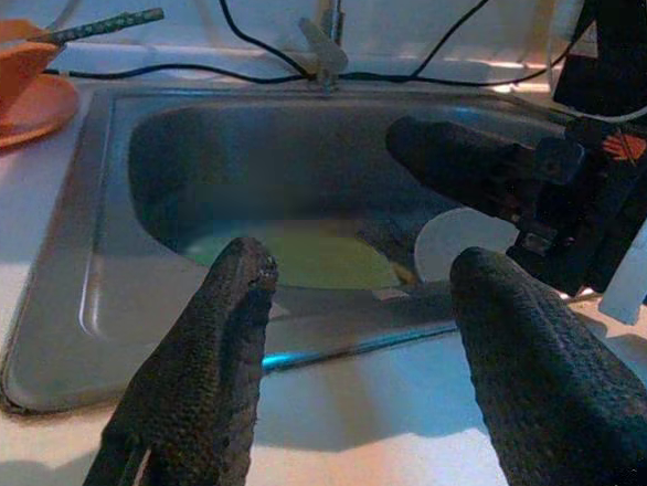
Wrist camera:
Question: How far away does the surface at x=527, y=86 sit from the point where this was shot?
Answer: Around 66.2cm

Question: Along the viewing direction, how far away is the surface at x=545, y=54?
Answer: Around 60.1cm

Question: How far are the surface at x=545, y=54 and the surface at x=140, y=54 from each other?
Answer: Around 52.3cm

